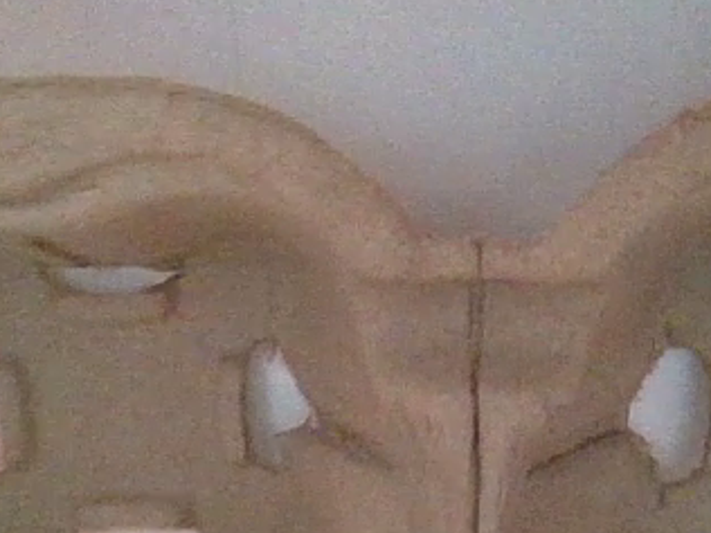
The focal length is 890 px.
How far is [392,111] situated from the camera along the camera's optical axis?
137mm

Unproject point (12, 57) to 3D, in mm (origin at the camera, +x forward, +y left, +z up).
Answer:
(140, 52, 31)

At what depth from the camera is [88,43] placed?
138 mm

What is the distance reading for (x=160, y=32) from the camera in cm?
13.6

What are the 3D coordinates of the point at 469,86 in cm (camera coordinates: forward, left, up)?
(13.5, -1.7, 2.7)

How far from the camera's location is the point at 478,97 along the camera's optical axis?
135 mm

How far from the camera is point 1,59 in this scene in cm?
14.0

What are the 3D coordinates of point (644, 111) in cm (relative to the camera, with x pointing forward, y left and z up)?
(13.3, -4.3, 2.3)

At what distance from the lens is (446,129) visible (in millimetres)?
137

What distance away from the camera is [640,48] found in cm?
13.1

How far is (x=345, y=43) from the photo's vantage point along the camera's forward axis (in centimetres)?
13.5

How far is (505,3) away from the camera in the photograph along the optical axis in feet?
0.43
